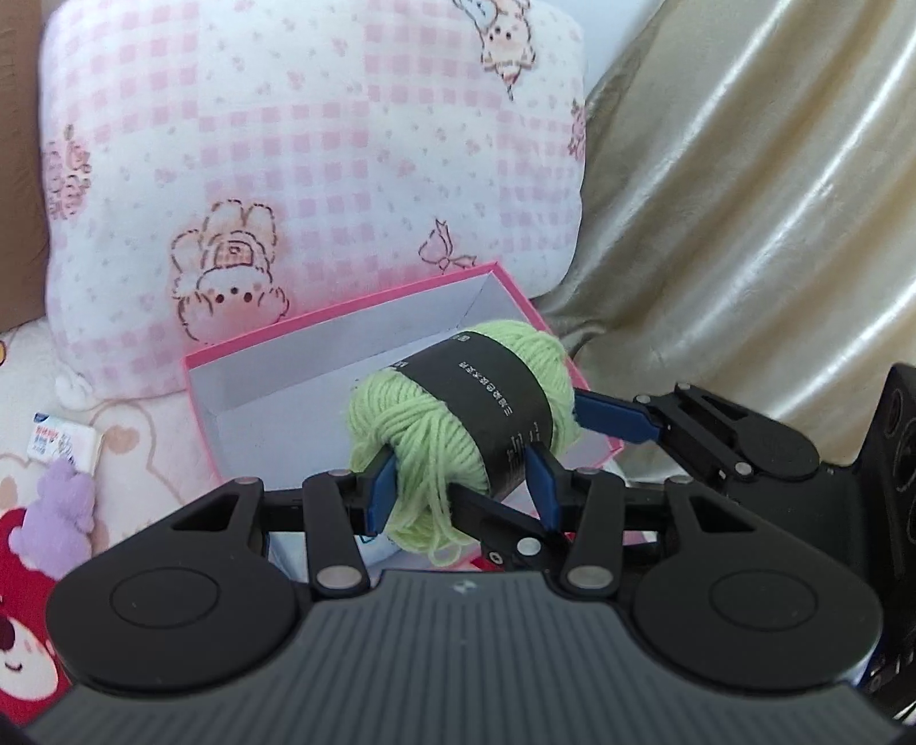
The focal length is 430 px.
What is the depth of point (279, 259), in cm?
33.4
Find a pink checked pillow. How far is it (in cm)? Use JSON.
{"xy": [286, 144], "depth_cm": 30.1}
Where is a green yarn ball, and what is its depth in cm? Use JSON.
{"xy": [458, 424], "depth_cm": 14.4}
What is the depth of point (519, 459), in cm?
15.6
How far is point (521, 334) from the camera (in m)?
0.183
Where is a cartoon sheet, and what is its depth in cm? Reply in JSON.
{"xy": [131, 435], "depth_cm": 28.7}
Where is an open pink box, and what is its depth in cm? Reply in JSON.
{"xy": [355, 310], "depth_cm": 32.6}
